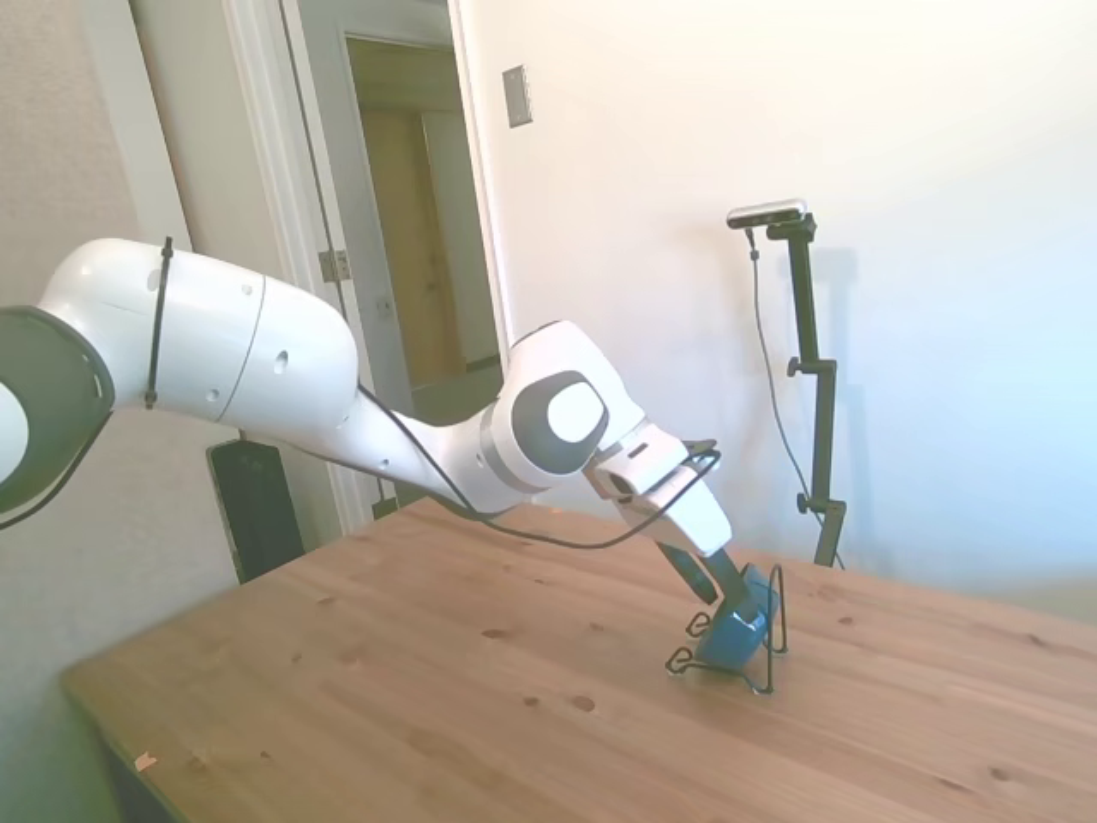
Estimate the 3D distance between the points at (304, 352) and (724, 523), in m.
0.378
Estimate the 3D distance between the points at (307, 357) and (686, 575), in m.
0.472
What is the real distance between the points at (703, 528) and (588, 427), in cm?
13.5
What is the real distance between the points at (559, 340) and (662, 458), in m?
0.148
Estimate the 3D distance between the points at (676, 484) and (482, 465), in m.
0.174
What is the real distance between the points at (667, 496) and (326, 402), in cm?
30.1
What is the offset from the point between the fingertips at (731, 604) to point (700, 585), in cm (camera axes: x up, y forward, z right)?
1.0, 3.7, -2.4
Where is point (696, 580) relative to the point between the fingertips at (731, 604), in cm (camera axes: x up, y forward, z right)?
1.6, 3.7, -2.8
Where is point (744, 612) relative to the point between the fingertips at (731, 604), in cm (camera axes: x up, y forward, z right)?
0.6, -4.9, 0.0
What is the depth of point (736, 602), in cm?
64.4
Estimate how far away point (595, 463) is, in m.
0.649
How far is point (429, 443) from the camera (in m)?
0.635
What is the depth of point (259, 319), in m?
0.440
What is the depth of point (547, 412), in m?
0.568
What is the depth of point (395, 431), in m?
0.609
